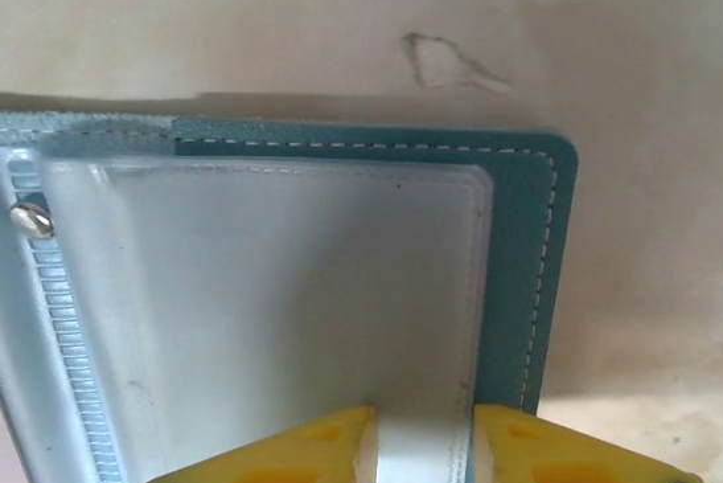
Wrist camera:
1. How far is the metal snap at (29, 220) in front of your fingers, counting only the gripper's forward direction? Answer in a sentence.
Along the tool axis, the metal snap at (29, 220) sits beyond the tool tip by 0.2 inches.
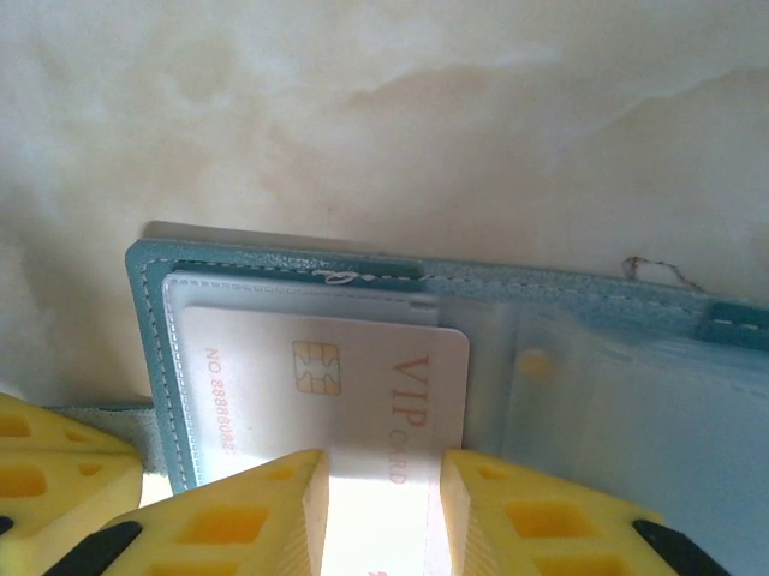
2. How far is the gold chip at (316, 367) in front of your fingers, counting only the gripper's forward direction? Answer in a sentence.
Along the tool axis, the gold chip at (316, 367) sits beyond the tool tip by 0.2 inches.
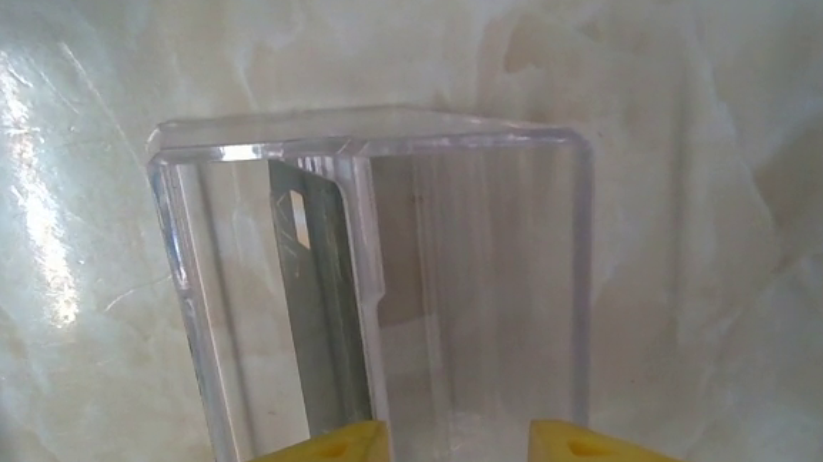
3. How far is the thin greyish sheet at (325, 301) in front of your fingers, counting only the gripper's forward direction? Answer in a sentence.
Along the tool axis, the thin greyish sheet at (325, 301) sits beyond the tool tip by 2.2 inches.
